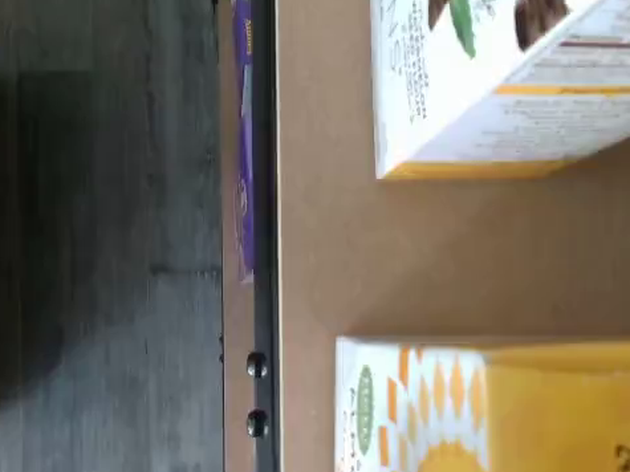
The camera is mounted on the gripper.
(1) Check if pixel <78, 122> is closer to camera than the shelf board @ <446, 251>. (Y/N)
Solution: N
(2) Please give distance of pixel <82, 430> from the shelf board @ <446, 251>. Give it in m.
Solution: 0.761 meters
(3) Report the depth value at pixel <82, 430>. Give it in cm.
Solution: 90.5 centimeters
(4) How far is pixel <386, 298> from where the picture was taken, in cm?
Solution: 23.7 centimeters
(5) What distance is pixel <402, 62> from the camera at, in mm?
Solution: 202 millimeters
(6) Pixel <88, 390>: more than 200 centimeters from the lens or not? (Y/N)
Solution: N
